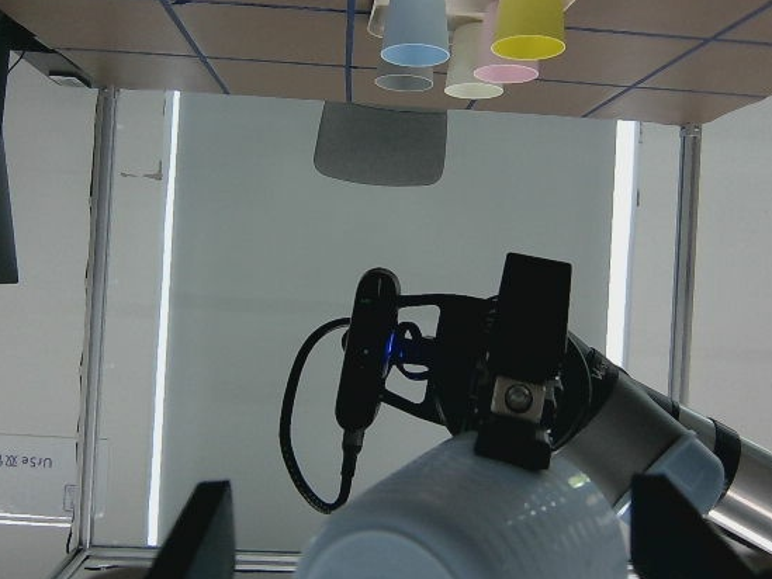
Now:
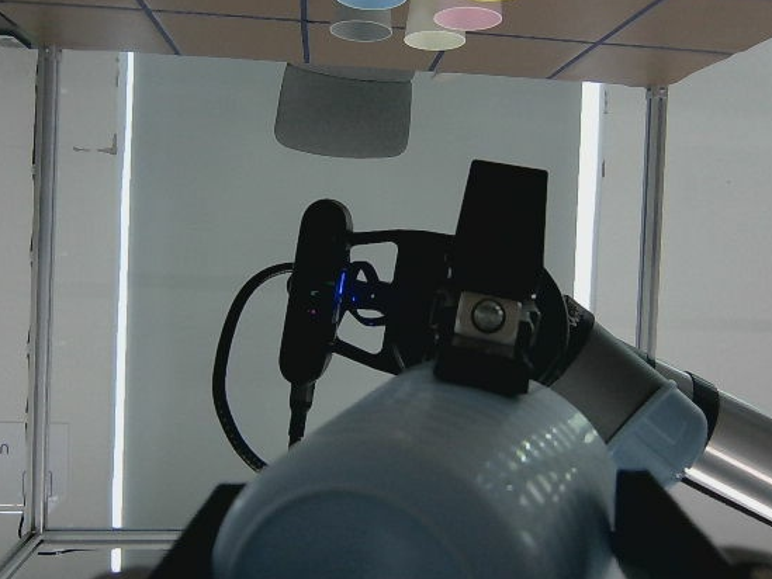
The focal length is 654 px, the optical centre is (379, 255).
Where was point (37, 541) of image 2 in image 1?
[83, 557]
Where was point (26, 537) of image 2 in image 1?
[73, 552]
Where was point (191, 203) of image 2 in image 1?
[232, 227]
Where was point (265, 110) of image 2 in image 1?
[304, 138]
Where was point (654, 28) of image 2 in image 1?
[688, 75]
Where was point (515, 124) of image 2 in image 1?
[550, 153]
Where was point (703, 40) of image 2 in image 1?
[737, 85]
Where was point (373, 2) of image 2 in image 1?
[417, 60]
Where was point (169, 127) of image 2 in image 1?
[212, 154]
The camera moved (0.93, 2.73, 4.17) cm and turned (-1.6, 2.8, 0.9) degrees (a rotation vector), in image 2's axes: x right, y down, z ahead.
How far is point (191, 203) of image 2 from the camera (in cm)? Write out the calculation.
Match in image 1: (232, 227)
Lens distortion: small
Without the rotation = (232, 227) rotated by (1.6, -2.8, -0.9) degrees = (197, 211)
Parallax in y = 211 − 203 = 8 px, too small to triangulate
Depth ≈ 237.9 cm
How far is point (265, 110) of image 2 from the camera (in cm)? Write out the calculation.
Match in image 1: (304, 138)
Lens distortion: small
Without the rotation = (304, 138) rotated by (1.6, -2.8, -0.9) degrees = (269, 120)
Parallax in y = 120 − 110 = 10 px
Pixels from centre = 120 − 255 = -135 px
Depth = (focal length × move down − pixels from centre × move ahead) / parallax = (654 × 2.73 − (-135) × 4.17) / 10 = (1785.42 − (-562.95)) / 10 = 2348.37 / 10 = 234.8 cm
